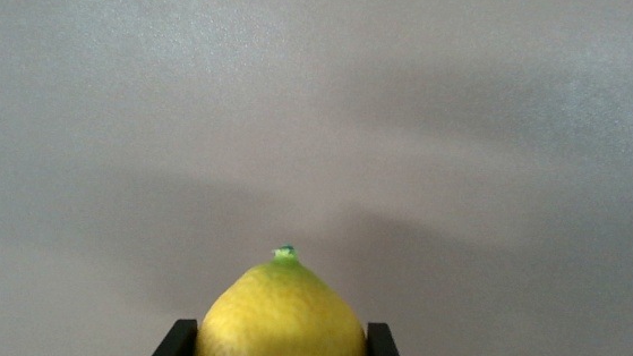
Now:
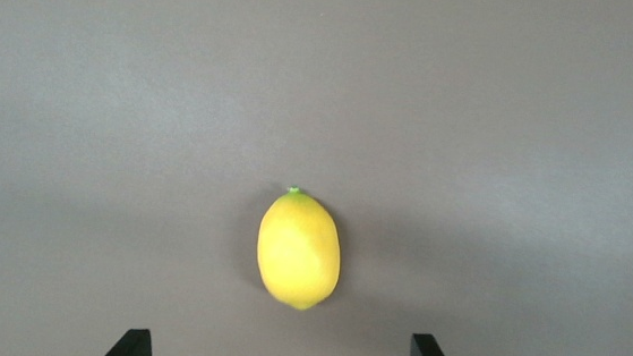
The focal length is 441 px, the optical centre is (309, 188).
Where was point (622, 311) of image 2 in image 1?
out of view
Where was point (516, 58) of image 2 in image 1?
out of view
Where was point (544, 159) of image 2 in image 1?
[554, 113]
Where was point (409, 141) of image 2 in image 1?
[317, 103]
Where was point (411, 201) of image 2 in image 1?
[330, 197]
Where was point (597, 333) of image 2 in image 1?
out of view
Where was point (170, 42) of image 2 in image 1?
out of view
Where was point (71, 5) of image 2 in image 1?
out of view
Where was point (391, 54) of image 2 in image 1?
out of view
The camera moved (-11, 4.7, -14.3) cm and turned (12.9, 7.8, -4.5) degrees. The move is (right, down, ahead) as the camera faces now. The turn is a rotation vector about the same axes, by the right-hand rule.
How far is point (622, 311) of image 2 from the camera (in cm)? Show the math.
In image 1: out of view, so can't triangulate
Depth by eye ~ 38.1 cm
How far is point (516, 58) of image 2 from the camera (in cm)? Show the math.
In image 1: out of view, so can't triangulate
Depth by eye ~ 37.3 cm
